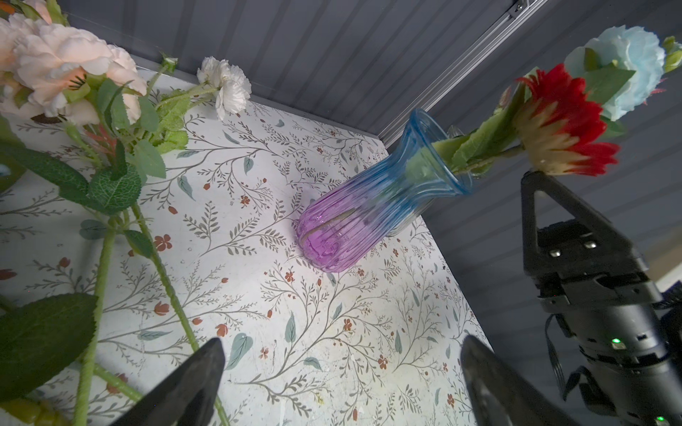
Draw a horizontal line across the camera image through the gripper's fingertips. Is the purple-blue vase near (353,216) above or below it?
Above

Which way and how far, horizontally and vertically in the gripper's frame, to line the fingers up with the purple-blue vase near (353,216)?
Right by 0.7 inches, then down by 1.7 inches

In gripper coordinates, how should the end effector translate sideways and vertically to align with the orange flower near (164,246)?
Left by 6.8 inches, then down by 1.8 inches

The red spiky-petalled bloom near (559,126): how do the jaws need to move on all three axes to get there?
Right by 6.5 inches, then up by 2.4 inches, then forward by 4.8 inches

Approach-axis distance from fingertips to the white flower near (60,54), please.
6.1 inches

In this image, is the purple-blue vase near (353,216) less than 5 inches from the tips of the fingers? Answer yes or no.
No

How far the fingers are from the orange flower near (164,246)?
8.9 inches

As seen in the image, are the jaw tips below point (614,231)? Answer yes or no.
Yes

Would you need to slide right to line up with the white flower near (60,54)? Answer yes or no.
No

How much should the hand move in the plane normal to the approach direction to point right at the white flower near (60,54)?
Left by 8.3 inches, then up by 4.2 inches

